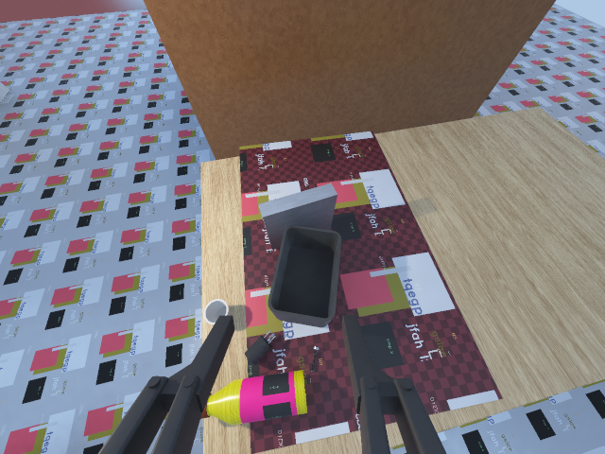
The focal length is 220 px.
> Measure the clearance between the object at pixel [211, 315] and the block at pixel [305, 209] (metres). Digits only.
0.145
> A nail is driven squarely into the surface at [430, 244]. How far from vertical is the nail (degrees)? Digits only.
3
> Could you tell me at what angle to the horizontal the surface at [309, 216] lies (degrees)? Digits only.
90
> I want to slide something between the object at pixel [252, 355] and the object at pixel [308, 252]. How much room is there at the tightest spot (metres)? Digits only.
0.024
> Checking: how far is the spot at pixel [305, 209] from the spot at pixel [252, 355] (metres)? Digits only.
0.271
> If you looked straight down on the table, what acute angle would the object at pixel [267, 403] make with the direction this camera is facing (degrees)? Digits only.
83
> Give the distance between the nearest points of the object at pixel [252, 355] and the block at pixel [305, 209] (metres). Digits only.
0.172
